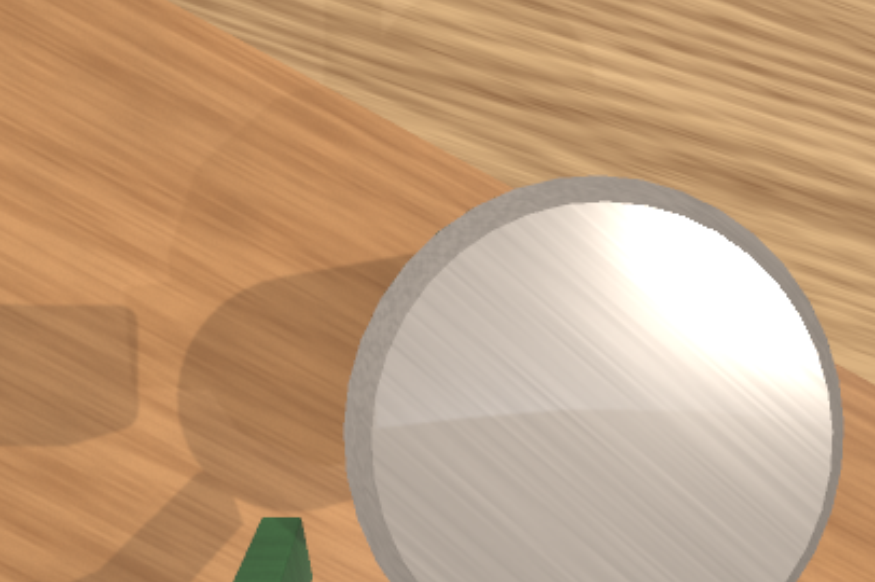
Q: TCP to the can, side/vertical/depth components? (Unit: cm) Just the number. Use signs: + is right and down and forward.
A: [1.2, -6.0, -3.3]
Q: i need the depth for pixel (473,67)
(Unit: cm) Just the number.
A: 20.6
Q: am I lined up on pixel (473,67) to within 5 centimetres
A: Nope.
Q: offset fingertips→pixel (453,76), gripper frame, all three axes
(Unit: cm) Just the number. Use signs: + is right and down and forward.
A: [-1.2, -7.6, 11.3]
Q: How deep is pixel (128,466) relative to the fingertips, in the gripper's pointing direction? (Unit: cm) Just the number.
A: 5.1
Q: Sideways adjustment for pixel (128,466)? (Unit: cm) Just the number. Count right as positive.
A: -11.0
